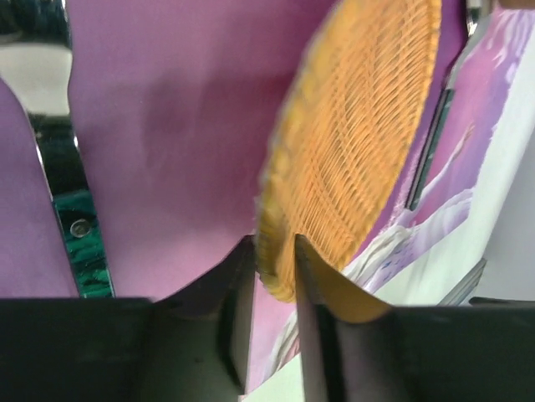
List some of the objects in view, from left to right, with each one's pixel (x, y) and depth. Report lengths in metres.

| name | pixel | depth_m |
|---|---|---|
| silver utensil | [36, 54] | 0.092 |
| purple tablecloth | [175, 105] | 0.125 |
| silver utensil | [481, 22] | 0.255 |

